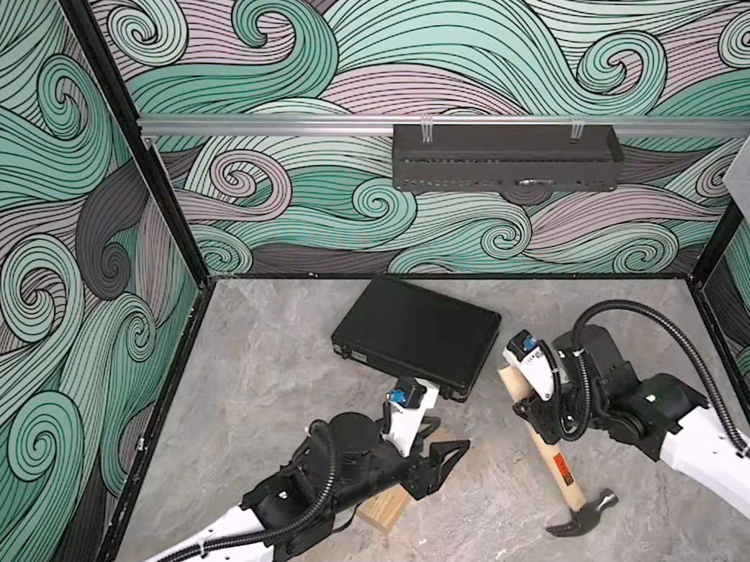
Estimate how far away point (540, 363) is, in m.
0.696
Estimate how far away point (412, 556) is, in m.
0.832
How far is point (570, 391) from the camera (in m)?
0.666
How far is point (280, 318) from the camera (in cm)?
116.0
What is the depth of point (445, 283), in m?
1.238
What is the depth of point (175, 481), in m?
0.915
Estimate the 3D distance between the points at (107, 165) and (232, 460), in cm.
56.7
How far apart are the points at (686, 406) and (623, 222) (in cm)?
73.3
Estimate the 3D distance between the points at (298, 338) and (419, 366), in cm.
29.2
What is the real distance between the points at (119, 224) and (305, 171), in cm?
35.7
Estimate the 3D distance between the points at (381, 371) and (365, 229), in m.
0.331
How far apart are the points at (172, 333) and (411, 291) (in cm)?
53.2
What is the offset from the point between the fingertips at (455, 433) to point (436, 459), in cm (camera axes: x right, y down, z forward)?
-2.7, 1.4, -8.2
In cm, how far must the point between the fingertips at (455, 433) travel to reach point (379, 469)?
14.1
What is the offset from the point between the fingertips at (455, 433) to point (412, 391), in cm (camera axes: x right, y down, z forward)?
-5.6, -7.4, -10.9
